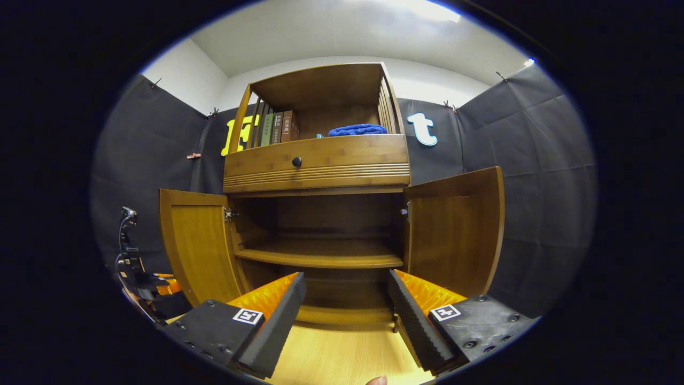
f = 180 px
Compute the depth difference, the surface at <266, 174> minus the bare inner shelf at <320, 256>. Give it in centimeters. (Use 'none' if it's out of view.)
-7.4 centimetres
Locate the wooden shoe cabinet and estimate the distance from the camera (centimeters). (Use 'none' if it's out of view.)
<320, 160>, 41.8 centimetres
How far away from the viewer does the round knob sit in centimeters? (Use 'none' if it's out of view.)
40.4 centimetres
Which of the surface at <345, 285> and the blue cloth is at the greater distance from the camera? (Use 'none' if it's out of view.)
The surface at <345, 285>
